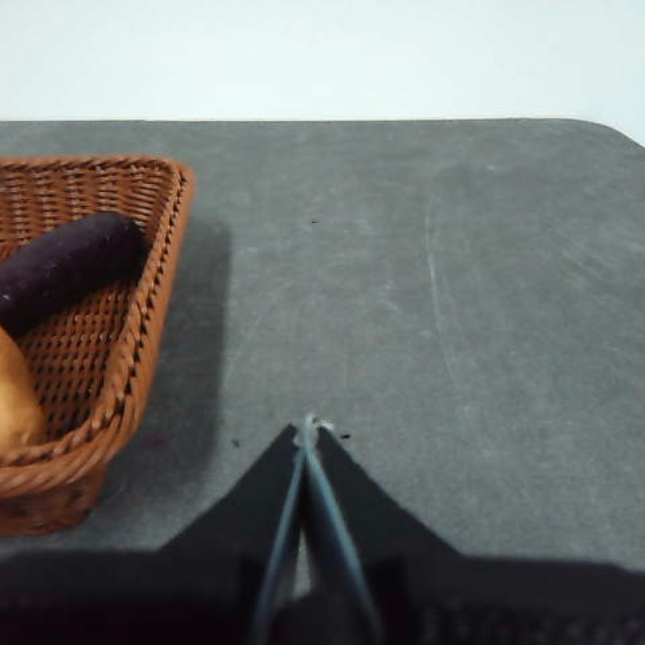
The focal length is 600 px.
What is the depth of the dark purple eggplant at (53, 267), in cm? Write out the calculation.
Actual size ≈ 4.2 cm
Edges: (38, 237), (72, 304)
Size in the image = √((72 - 38)² + (304 - 237)²) = 75 px
Depth = focal length × actual size / size in the image = 600 × 4.2 / 75 = 33.6 cm
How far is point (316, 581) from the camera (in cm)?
10.8
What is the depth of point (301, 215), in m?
0.500
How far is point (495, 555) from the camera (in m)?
0.243
